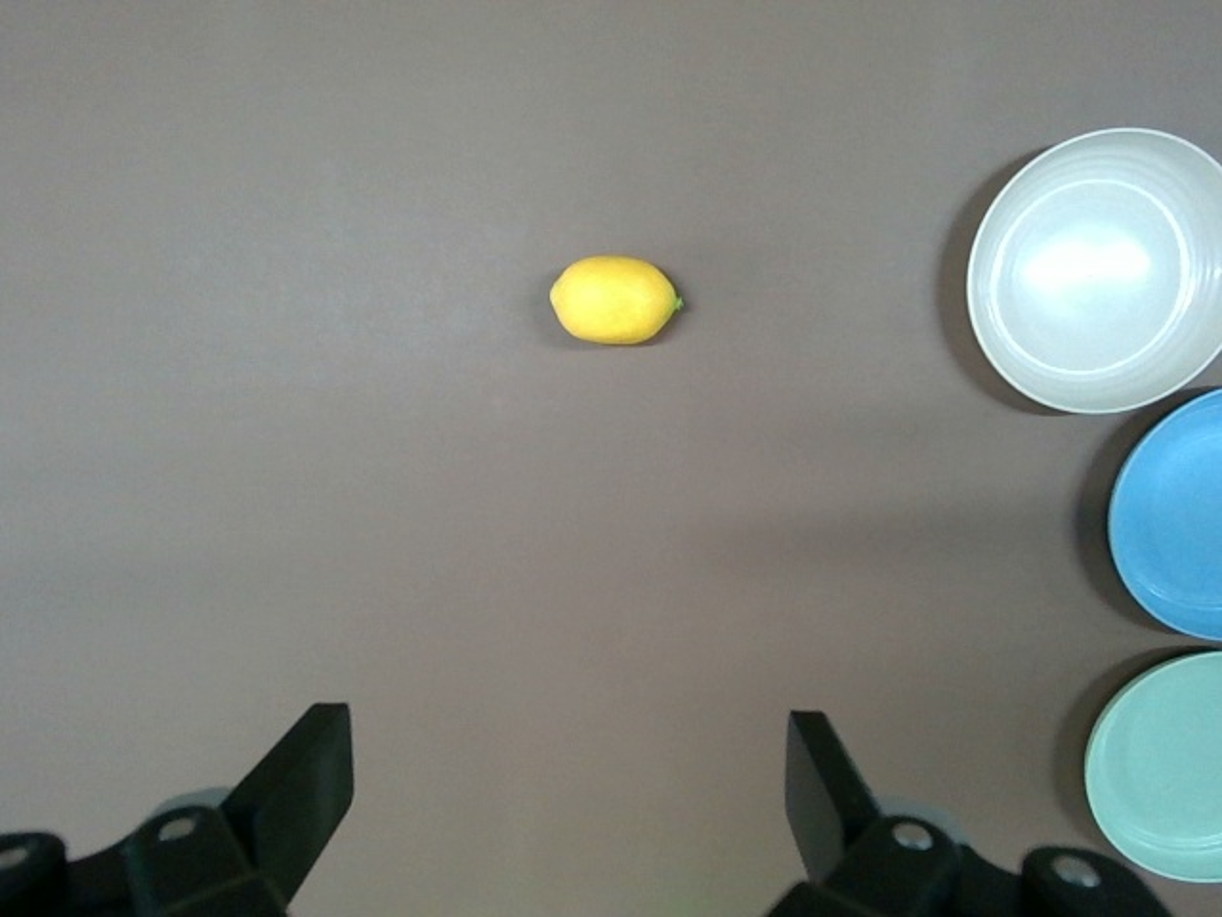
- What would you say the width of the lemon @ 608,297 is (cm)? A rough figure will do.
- 6 cm.
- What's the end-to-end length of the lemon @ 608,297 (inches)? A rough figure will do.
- 4 in.
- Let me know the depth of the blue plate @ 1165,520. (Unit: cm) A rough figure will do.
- 56 cm.
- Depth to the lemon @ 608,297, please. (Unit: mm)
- 509 mm.
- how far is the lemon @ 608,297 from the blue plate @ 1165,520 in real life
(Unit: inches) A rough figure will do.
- 18 in.
